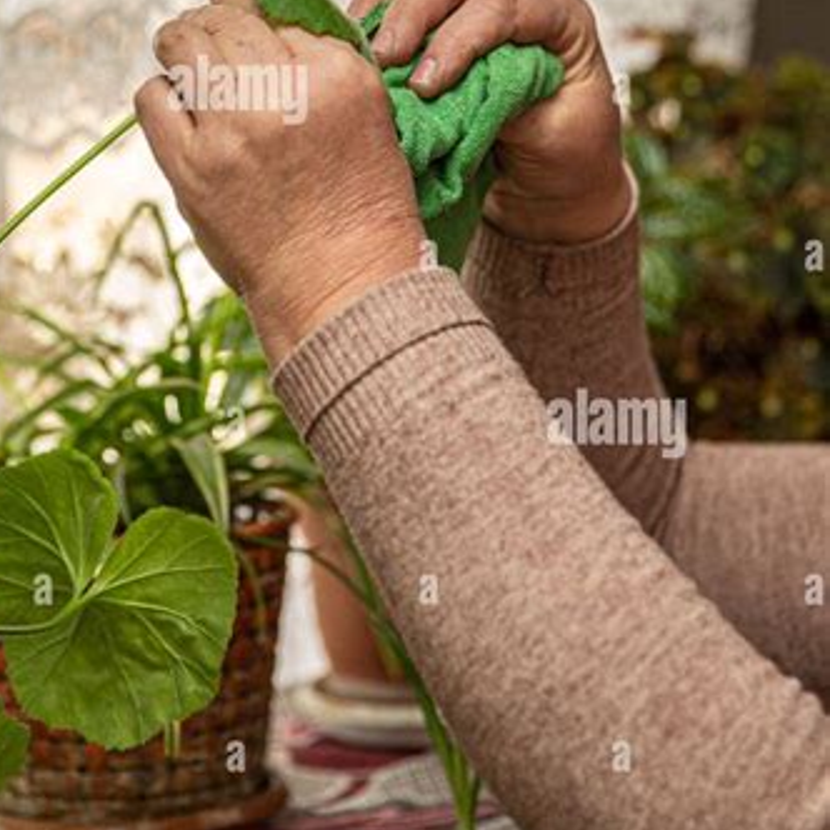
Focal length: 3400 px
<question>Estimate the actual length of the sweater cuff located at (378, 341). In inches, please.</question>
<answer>3 inches</answer>
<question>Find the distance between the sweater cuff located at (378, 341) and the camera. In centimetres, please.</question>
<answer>127 centimetres</answer>
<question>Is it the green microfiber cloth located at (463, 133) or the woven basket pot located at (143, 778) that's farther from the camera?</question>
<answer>the woven basket pot</answer>
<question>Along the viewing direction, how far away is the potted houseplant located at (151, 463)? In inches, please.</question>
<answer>65 inches</answer>
